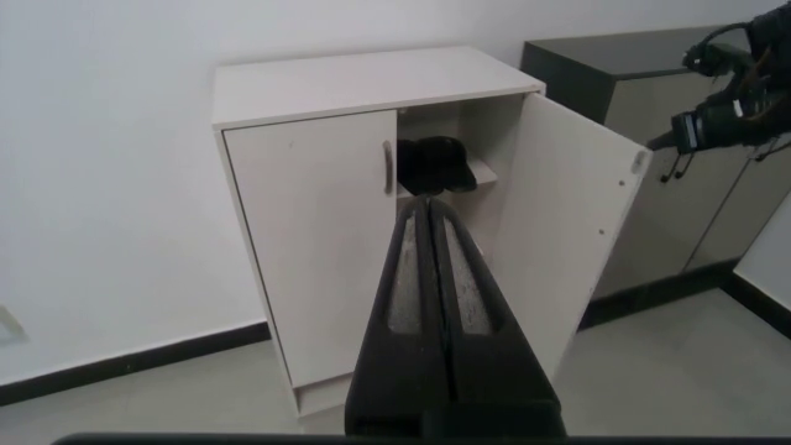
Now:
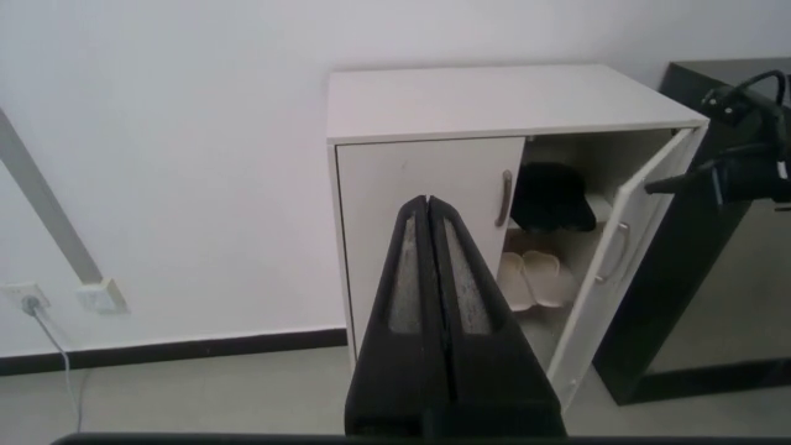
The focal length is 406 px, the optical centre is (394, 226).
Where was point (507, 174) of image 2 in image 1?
[386, 145]
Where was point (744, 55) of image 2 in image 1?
[581, 33]
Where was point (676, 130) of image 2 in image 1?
[525, 94]
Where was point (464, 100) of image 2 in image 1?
[342, 83]
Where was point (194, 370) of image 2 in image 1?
[115, 388]
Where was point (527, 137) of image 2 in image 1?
[398, 110]
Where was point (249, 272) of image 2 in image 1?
[161, 277]
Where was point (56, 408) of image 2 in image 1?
out of view
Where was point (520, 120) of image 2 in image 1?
[390, 96]
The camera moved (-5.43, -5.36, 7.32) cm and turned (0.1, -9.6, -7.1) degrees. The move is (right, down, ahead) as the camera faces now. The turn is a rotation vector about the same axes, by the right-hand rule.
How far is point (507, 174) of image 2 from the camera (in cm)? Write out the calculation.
In image 1: (386, 145)
Lens distortion: small
With the camera's turn undone = (386, 145) rotated by (-0.1, 9.6, 7.1) degrees = (465, 149)
Disparity in x = 465 - 507 = -42 px
Pixels from centre = 465 - 394 = 71 px
Depth = (focal length * move right - pixels from centre * move ahead) / disparity = (406 * (-5.43) - 71 * 7.32) / (-42) = (-2204.58 - 519.72) / (-42) = -2724.3 / (-42) = 64.9 cm
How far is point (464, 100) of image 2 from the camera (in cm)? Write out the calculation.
In image 1: (342, 83)
Lens distortion: small
With the camera's turn undone = (342, 83) rotated by (-0.1, 9.6, 7.1) degrees = (428, 83)
Disparity in x = 428 - 464 = -36 px
Pixels from centre = 428 - 394 = 34 px
Depth = (focal length * move right - pixels from centre * move ahead) / disparity = (406 * (-5.43) - 34 * 7.32) / (-36) = (-2204.58 - 248.88) / (-36) = -2453.46 / (-36) = 68.2 cm
